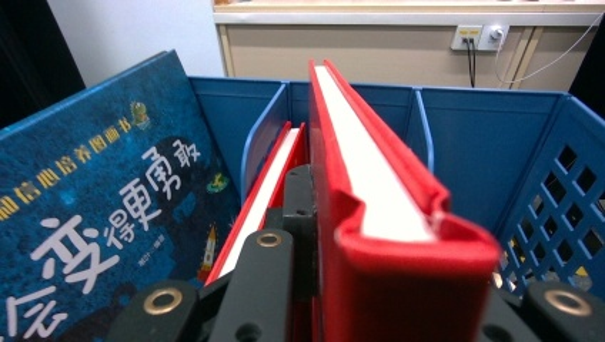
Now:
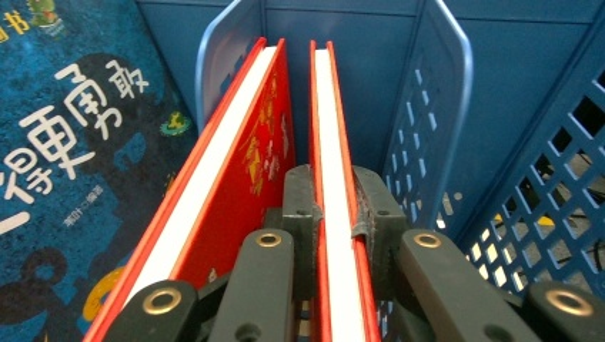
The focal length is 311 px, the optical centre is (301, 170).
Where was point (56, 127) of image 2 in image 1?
[139, 193]
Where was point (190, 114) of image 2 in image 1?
[229, 174]
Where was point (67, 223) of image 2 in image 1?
[140, 263]
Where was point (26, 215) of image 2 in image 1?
[117, 258]
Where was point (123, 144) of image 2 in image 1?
[180, 202]
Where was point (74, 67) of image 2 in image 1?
[153, 149]
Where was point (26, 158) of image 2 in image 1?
[121, 217]
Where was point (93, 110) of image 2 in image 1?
[162, 178]
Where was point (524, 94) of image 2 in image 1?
[505, 165]
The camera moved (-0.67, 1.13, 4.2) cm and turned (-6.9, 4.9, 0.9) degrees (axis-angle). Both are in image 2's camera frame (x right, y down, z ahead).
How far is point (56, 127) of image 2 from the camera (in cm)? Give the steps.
Same point in image 1: (139, 193)
Lens distortion: small
Corrected for the turn = (139, 193) rotated by (6.9, -4.9, -0.9) degrees = (104, 159)
Parallax in x = 104 - 56 = 48 px
Pixels from centre = 104 - 301 = -197 px
Depth = (focal length * move right - pixels from centre * move ahead) / parallax = (311 * (-0.67) - (-197) * 4.2) / 48 = (-208.37 - (-827.4)) / 48 = 619.03 / 48 = 12.9 cm
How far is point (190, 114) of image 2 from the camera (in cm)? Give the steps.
Same point in image 1: (229, 174)
Lens distortion: small
Corrected for the turn = (229, 174) rotated by (6.9, -4.9, -0.9) degrees = (200, 137)
Parallax in y = 137 - 114 = 23 px
Pixels from centre = 137 - 170 = -33 px
Depth = (focal length * move down - pixels from centre * move ahead) / parallax = (311 * 1.13 - (-33) * 4.2) / 23 = (351.43 - (-138.6)) / 23 = 490.03 / 23 = 21.3 cm
